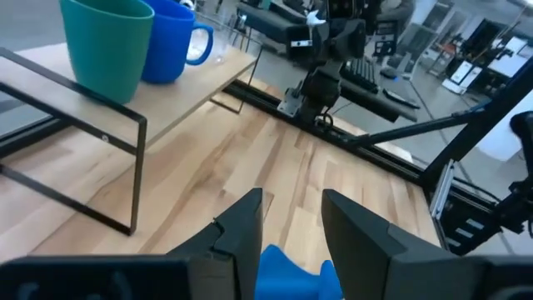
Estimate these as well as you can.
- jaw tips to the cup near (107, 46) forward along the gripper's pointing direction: 17 cm
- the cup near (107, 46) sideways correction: 16 cm to the left
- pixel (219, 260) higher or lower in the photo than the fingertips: lower
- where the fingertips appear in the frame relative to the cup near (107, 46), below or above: below
